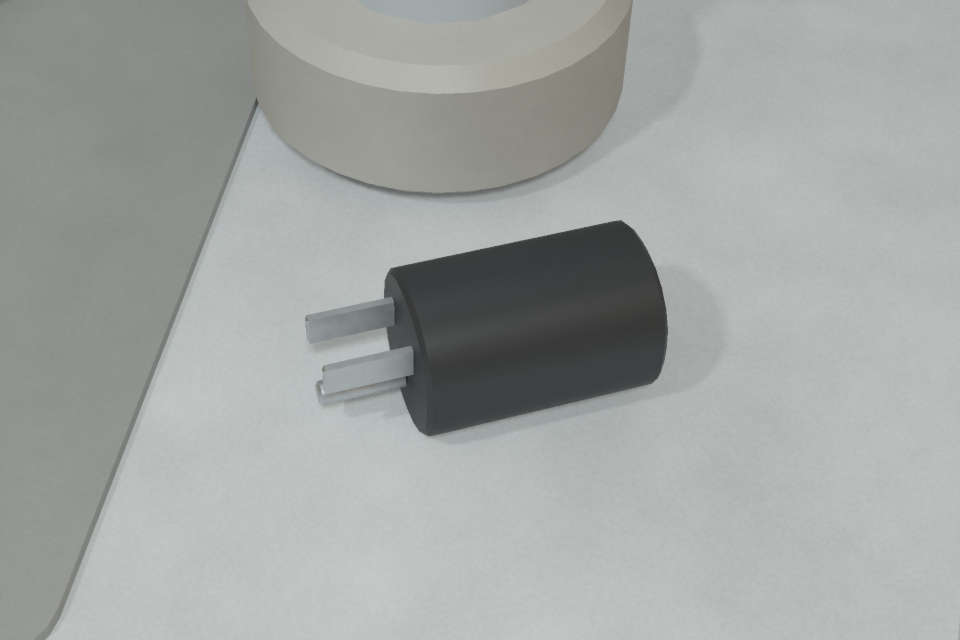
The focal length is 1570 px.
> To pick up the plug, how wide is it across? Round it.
approx. 3cm
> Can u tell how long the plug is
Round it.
approx. 6cm
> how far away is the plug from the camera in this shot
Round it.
approx. 28cm
